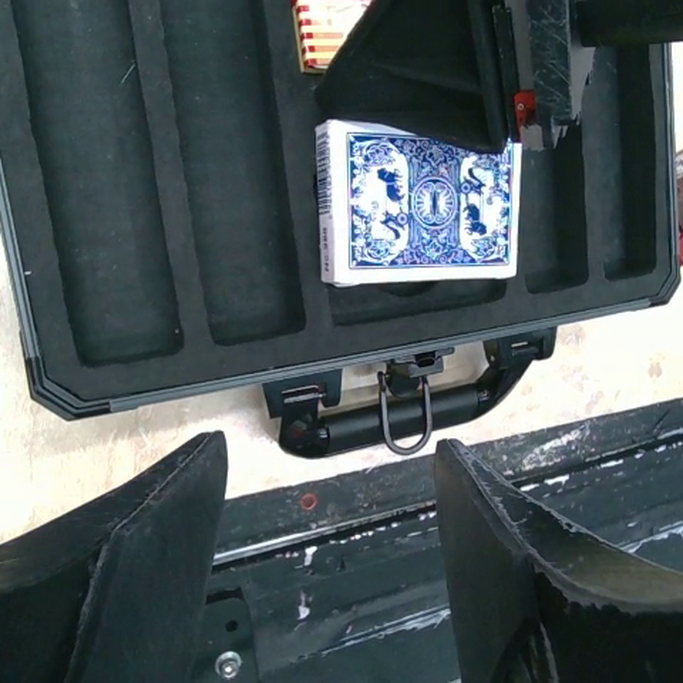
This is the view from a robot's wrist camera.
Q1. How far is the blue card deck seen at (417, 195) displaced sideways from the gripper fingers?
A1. It comes to 32 mm to the right.

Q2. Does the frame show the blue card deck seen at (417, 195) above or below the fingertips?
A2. The blue card deck seen at (417, 195) appears above the fingertips in the frame.

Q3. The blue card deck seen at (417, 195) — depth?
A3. The camera is 262 mm from the blue card deck seen at (417, 195).

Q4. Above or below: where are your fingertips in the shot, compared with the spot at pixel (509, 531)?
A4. In the shot, the fingertips are above the spot at pixel (509, 531).

